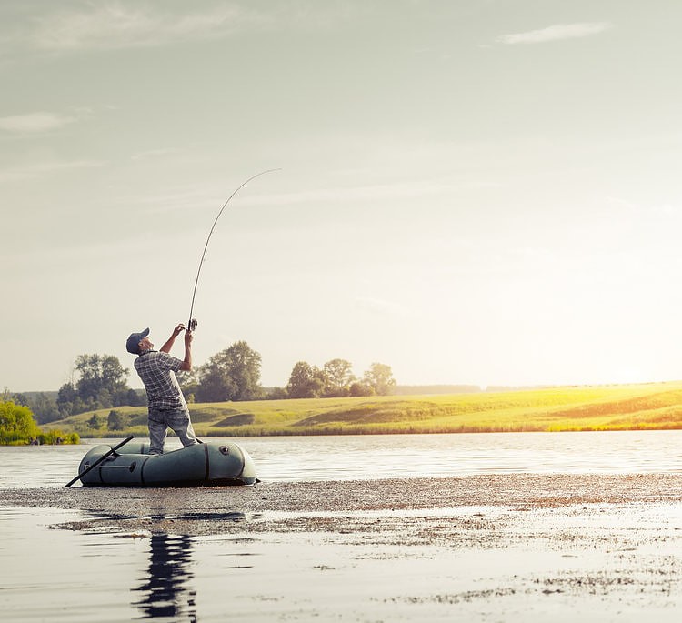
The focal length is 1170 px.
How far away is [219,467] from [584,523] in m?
11.0

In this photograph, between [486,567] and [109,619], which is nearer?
[109,619]

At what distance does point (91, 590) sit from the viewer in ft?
35.9

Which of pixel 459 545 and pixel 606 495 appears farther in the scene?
pixel 606 495

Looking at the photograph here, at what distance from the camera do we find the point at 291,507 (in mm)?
19953

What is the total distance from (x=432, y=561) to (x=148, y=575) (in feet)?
9.78

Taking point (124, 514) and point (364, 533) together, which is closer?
point (364, 533)

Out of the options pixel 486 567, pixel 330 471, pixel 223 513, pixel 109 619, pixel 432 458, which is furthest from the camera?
pixel 432 458

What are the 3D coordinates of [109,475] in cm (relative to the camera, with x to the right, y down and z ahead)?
(-535, 378, 2697)

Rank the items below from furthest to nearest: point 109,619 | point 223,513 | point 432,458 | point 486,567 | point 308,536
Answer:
point 432,458 → point 223,513 → point 308,536 → point 486,567 → point 109,619

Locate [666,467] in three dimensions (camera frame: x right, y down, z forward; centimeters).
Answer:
(957, 459, 3425)

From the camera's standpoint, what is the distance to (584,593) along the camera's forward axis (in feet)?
33.7

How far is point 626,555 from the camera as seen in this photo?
12695 millimetres

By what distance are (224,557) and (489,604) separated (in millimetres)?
4056

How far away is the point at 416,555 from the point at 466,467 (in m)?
24.6

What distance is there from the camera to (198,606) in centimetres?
991

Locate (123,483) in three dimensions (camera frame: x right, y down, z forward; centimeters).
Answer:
(-495, 391, 2652)

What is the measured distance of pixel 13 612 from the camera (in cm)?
988

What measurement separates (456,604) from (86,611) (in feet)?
10.2

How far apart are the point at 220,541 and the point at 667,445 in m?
47.7

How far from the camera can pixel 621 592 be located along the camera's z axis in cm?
1026

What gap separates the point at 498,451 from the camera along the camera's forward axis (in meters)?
55.7

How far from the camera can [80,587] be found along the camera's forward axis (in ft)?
36.6
